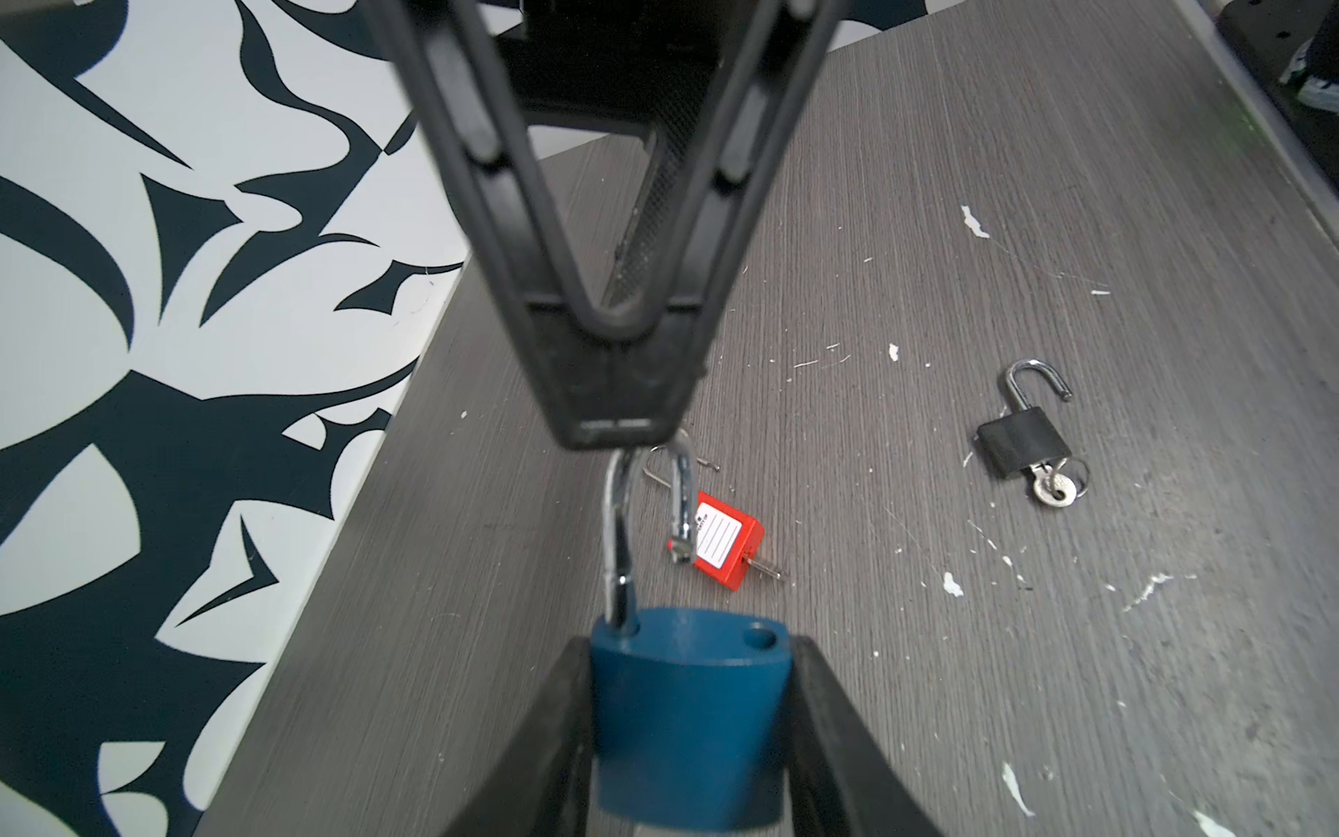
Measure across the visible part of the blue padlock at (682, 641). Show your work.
Physical size ≈ 3.7 cm
Endpoints: (591, 635), (790, 648)
Size in pixels = √((790 − 591)² + (648 − 635)²) = 199 px
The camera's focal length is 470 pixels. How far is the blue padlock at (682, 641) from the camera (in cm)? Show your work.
Depth = focal length × physical size / size in pixels = 470 × 3.7 / 199 = 8.7 cm
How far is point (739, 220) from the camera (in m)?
0.062
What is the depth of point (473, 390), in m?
0.475
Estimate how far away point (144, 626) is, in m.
0.365
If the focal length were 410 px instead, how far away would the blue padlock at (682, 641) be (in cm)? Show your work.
Depth = focal length × physical size / size in pixels = 410 × 3.7 / 199 = 7.6 cm
